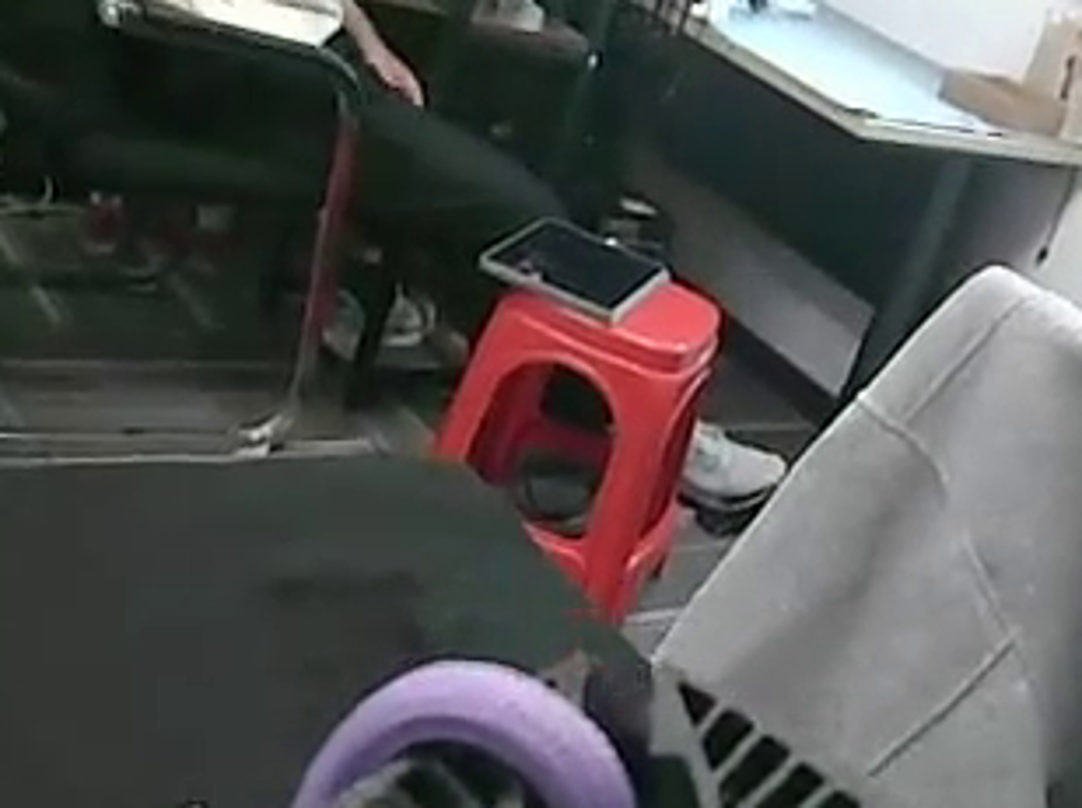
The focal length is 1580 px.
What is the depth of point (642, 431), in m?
1.902
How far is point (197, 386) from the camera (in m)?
2.282
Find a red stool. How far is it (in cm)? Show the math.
Location: (646, 362)
Edges: (449, 407), (681, 461)
Size in pixels = sqrt((681 - 449)^2 + (461 - 407)^2) = 238 px
True size: about 29.6 cm
Distance = focal length * true size / size in pixels = 1580 * 29.6 / 238 = 196.5 cm
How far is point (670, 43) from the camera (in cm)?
264.5
